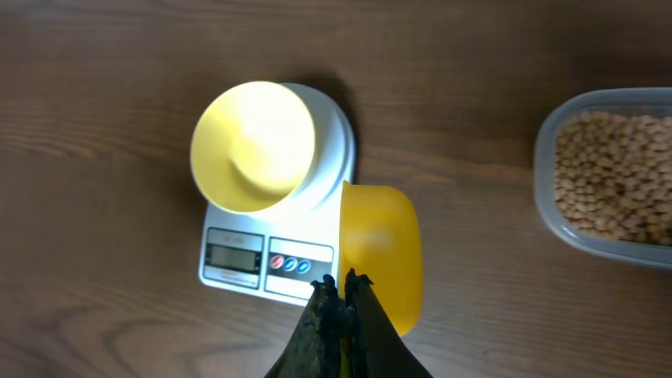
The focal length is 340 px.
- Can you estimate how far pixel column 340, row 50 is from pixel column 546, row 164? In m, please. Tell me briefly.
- Taking depth into account, pixel column 546, row 164 and pixel column 340, row 50 are 0.242 metres apart.
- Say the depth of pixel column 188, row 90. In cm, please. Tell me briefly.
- Measured from the camera, pixel column 188, row 90 is 42.9 centimetres away.
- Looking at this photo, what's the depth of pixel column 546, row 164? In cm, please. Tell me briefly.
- The z-distance from the camera to pixel column 546, row 164 is 24.6 centimetres.
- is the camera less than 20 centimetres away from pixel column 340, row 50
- nope
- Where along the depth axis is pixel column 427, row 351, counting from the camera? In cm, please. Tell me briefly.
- In this image, the depth of pixel column 427, row 351 is roughly 30.7 centimetres.
